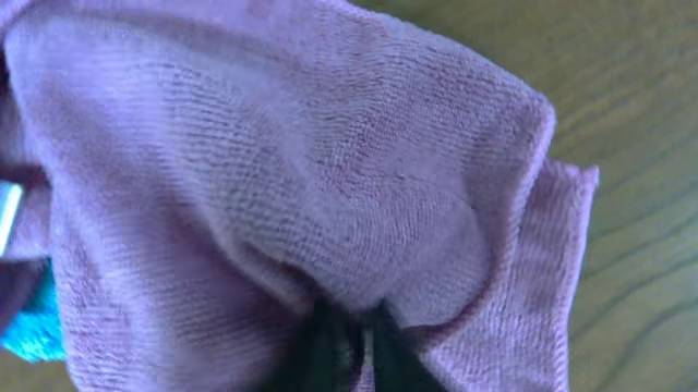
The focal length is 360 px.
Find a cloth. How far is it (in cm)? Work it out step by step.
Location: (398, 195)
Opposite edges: (27, 196), (591, 196)
Size in pixels = 591 − 27 = 564 px
Physical size ≈ 17.2 cm
Distance from the camera = focal length × physical size ÷ size in pixels = 360 × 17.2 ÷ 564 = 11.0 cm
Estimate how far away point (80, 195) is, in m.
0.095
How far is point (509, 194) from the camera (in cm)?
10.8
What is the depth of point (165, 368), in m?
0.094
